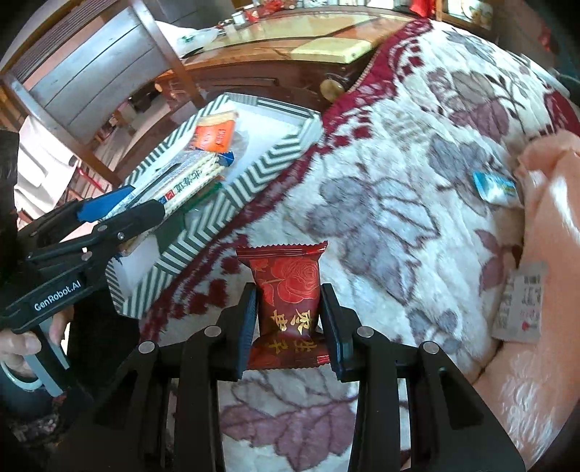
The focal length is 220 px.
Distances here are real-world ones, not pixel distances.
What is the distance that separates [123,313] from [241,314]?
195mm

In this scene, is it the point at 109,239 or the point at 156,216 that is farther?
the point at 156,216

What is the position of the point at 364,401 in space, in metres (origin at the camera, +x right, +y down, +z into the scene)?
(0.022, 0.046, 0.048)

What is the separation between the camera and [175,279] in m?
0.244

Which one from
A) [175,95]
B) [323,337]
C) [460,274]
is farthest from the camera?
[175,95]

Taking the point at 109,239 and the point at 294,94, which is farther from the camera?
the point at 294,94

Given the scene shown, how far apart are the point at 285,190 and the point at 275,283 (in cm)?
16.2

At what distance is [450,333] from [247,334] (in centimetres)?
18.0

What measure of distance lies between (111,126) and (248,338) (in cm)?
325.5

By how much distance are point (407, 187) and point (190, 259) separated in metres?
0.251

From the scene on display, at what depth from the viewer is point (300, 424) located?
146mm

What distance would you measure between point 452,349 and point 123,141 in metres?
2.515

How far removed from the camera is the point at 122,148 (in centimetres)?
152.6

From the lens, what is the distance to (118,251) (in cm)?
10.9

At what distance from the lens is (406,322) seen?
0.539 ft

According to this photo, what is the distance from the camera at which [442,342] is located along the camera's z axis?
0.150 meters

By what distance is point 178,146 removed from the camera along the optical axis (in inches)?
13.42

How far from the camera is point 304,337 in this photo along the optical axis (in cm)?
9.7

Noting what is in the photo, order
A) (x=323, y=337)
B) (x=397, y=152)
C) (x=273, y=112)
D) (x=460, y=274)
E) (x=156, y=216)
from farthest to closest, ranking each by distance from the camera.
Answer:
(x=273, y=112)
(x=397, y=152)
(x=460, y=274)
(x=156, y=216)
(x=323, y=337)

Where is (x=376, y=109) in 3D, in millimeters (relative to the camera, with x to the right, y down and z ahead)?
(139, -199, 288)

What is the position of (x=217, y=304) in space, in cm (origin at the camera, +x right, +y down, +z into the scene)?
(-7.2, 6.9, 21.6)

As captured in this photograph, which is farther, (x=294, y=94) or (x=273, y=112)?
(x=294, y=94)

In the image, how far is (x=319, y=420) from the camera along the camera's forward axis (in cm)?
14.5
